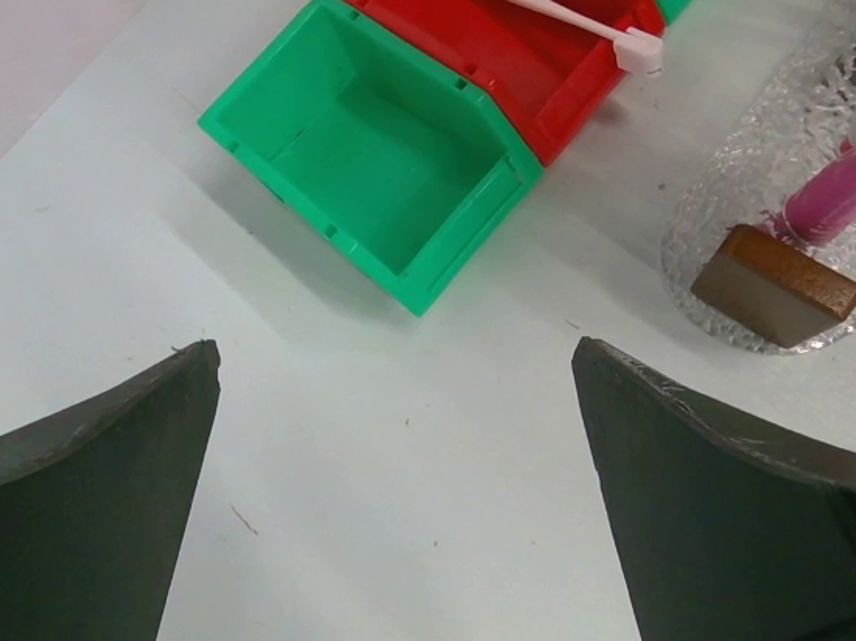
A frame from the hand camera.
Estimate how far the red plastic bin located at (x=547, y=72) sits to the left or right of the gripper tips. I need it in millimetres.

About 104 mm to the right.

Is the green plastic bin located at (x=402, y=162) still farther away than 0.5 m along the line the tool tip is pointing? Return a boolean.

false

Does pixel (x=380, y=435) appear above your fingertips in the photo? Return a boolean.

False.

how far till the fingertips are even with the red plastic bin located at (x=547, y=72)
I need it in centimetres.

Estimated 29.5 cm.

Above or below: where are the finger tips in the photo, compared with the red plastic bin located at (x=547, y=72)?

In the photo, the finger tips are below the red plastic bin located at (x=547, y=72).

